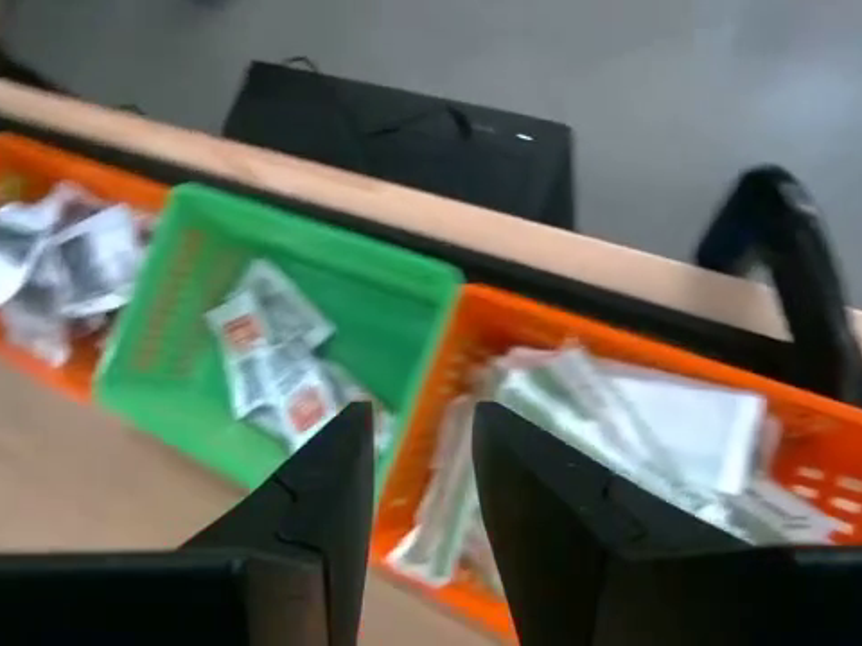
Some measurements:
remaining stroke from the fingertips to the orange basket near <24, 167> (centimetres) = 26
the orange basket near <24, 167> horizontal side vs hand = left
